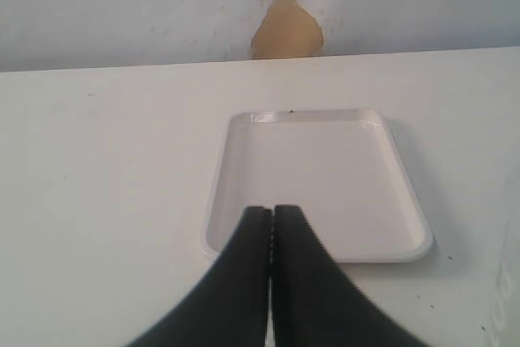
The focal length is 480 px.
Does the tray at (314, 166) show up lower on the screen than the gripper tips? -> nope
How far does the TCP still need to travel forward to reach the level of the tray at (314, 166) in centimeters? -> 32.1 cm
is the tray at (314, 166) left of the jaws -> nope
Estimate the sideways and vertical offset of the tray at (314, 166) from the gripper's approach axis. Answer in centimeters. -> right: 4.9 cm, down: 15.1 cm
